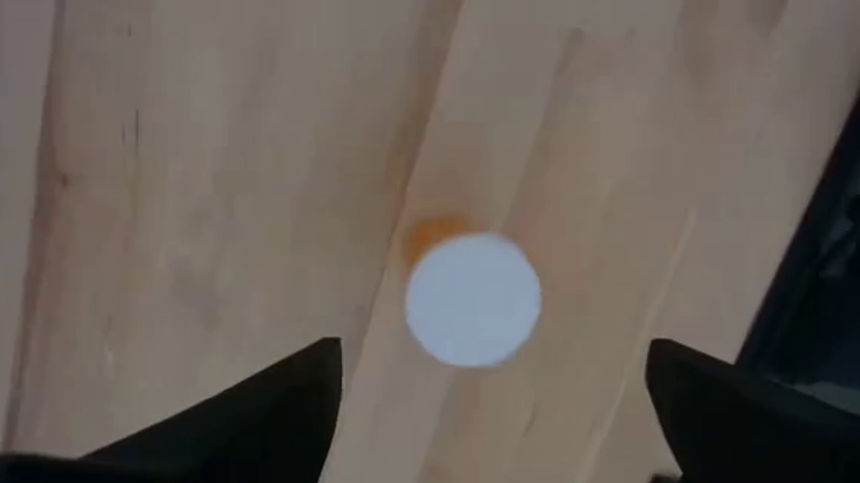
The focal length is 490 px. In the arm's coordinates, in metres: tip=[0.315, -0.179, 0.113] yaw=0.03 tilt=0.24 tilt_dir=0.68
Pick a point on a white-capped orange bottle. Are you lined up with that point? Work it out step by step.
White-capped orange bottle: at (473, 298)
Where the gripper would land: (455, 303)
Error right in the image ≈ 0.006 m
Error up in the image ≈ 0.002 m
Image right, in the arm's axes = (cos(yaw), sin(yaw)) = (cos(0.03), sin(0.03)) = (1.000, 0.030)
Image up, in the arm's axes = (-sin(yaw), cos(yaw)) = (-0.030, 1.000)
Move = error right × image right + error up × image up = 0.006 × (1.000, 0.030) + 0.002 × (-0.030, 1.000) = (0.006, 0.002) m
Target = tip + move = (0.315, -0.179) + (0.006, 0.002) = (0.321, -0.177) m
Distance to move = √(0.006² + 0.002²) = 0.006 m
Lined up (within 0.02 m)? 0.006 < 0.02, so yes
